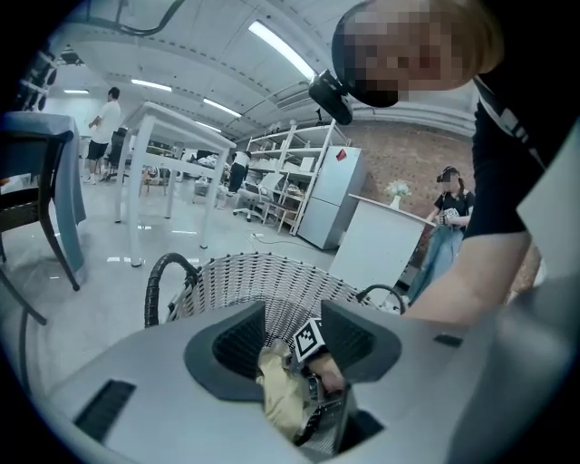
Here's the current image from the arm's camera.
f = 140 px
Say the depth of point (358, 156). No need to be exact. 1.58 m
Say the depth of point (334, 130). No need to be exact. 1.88 m
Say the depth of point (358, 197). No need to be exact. 0.91 m
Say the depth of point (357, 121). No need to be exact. 2.13 m
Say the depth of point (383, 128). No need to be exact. 1.80 m
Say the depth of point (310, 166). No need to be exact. 2.11 m
